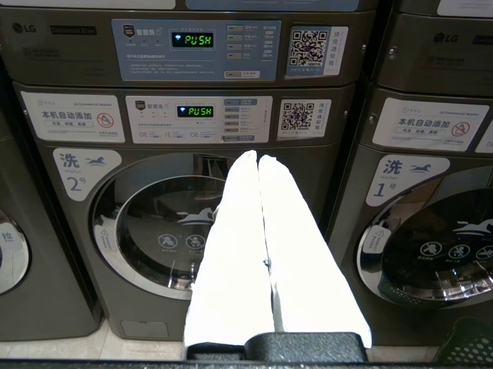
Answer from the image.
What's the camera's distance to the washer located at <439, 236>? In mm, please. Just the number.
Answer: 862
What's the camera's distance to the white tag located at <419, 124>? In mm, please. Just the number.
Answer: 664
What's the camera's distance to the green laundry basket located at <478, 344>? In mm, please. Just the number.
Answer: 1032
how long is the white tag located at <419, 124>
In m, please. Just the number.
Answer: 0.193
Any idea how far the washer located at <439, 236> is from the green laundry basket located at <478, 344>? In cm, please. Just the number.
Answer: 46.1
